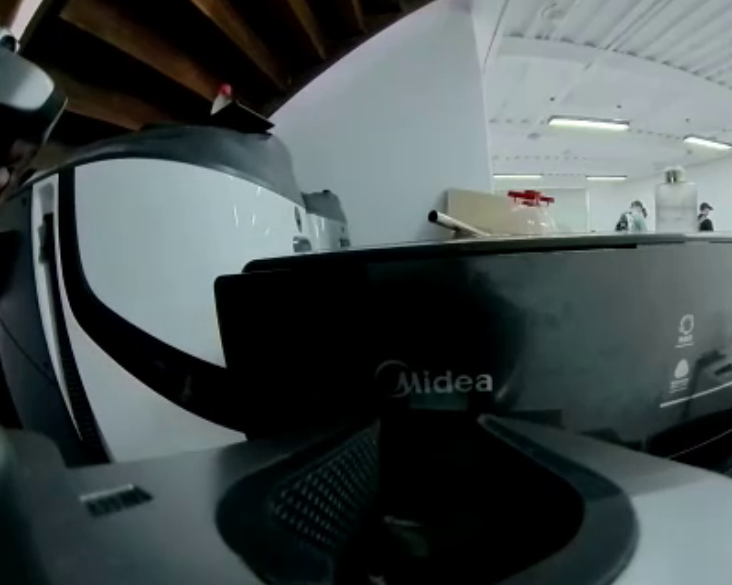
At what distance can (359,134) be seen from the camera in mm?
1472

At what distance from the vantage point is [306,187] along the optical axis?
5.202 ft

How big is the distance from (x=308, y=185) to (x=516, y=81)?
258.3 cm

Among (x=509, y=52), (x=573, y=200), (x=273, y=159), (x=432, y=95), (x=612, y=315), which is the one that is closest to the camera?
(x=612, y=315)

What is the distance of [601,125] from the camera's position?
7.704 feet

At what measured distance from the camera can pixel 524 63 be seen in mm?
1848

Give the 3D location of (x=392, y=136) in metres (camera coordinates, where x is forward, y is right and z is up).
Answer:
(1.448, 0.121, 0.891)

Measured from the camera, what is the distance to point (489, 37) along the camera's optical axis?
1447 millimetres

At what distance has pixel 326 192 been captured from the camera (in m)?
1.180

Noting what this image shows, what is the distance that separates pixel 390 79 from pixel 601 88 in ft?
9.000

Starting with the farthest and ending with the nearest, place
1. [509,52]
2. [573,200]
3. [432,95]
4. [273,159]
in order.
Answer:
[573,200] → [509,52] → [432,95] → [273,159]

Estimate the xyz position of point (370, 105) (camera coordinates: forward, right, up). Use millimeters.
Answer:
(1420, -15, 1072)

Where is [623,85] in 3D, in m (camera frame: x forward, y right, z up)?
(1.731, 2.663, 2.348)

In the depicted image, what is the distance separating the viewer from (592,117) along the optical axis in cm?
255.9

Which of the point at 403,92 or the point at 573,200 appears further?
the point at 573,200

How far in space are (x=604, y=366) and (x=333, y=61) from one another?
1.871 meters

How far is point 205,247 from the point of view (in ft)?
1.131

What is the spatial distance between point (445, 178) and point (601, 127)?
304.5 centimetres

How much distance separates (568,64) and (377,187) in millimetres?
2244

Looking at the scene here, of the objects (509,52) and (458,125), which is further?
(509,52)

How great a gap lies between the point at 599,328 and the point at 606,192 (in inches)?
286.55

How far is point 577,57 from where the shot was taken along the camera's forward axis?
59.05 inches

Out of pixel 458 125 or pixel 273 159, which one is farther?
pixel 458 125
